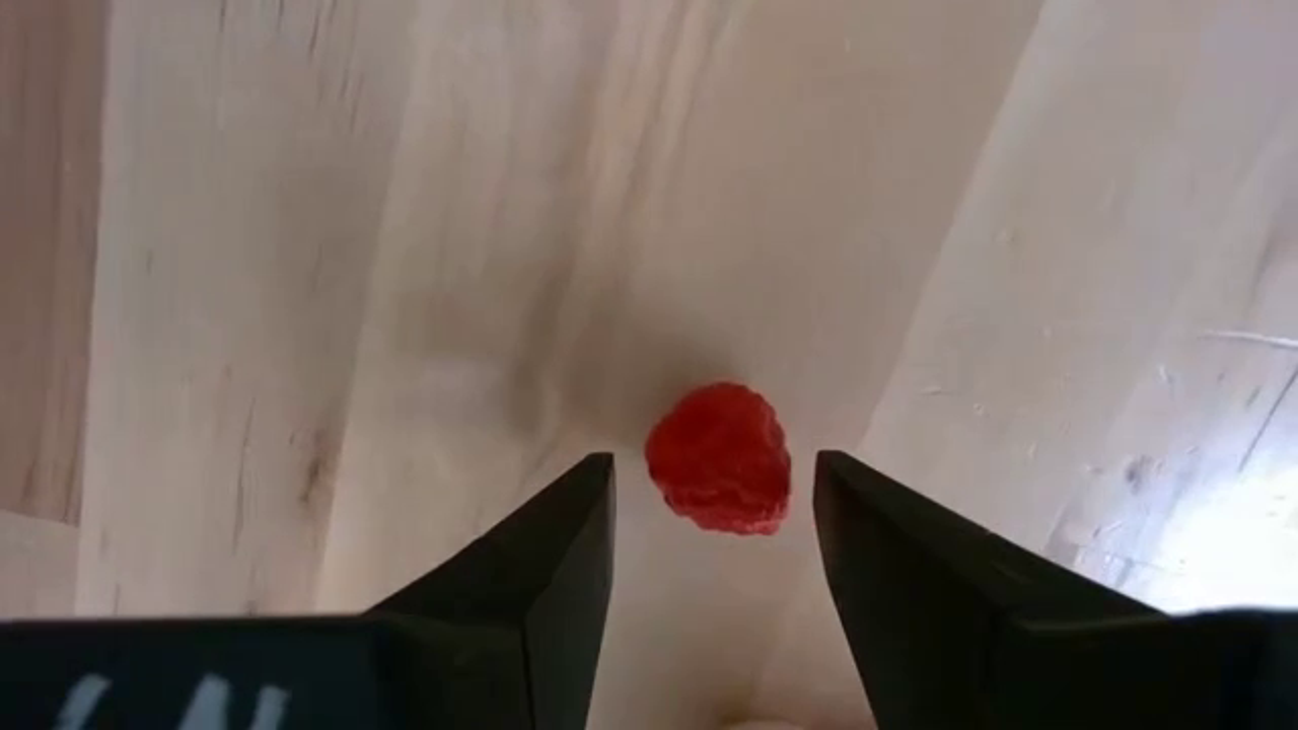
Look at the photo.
**Before the grasp: does the small red bumpy toy berry fit within a 6 cm grip aperture? Write 1 for yes and 0 for no.**
1

